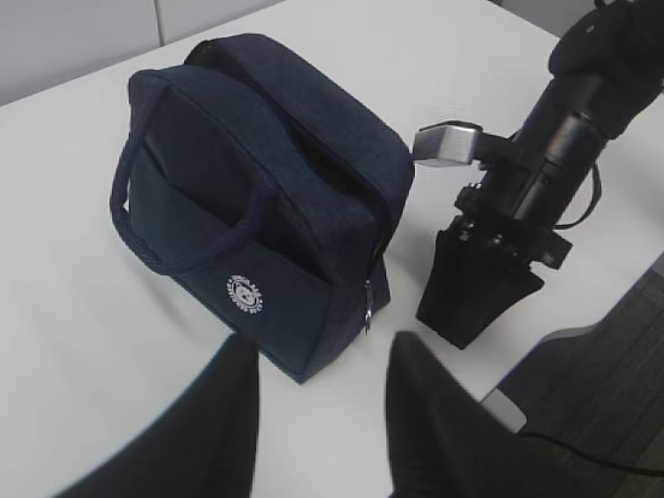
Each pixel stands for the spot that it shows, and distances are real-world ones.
- Judging from the image, how far is the spot at pixel <142, 225> from the spot at pixel <350, 197>?
- around 20.3 cm
- Is the bag at <265, 213> nearer than 20 cm to the camera or not? (yes/no)
- no
- Estimate the true distance between the spot at pixel <360, 112> and the bag at <265, 213>.
- around 11.0 cm
- Q: distance between the spot at pixel <498, 484> and the spot at pixel <497, 308>?
- around 37.1 cm
- How far from the camera would you say the spot at pixel <142, 225> is?
- around 48.5 cm
- Please report the distance between the lens and the spot at pixel <350, 197>.
- around 37.3 cm
- depth check: the spot at pixel <289, 100> beyond the spot at pixel <129, 369>? (yes/no)
- no
